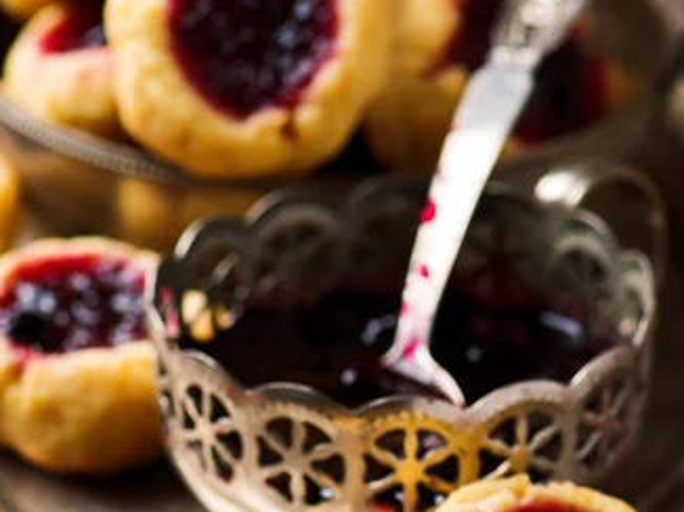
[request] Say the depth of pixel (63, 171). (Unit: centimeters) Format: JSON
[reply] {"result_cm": 51.4}
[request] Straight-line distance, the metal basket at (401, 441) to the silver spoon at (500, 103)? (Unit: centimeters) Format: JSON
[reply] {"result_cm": 8.5}
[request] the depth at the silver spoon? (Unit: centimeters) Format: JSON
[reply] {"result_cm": 49.1}
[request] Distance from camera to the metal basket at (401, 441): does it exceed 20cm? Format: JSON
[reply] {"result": true}
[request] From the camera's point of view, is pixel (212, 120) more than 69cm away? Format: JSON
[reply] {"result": false}
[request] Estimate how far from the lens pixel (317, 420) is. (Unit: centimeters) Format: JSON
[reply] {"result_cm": 42.7}
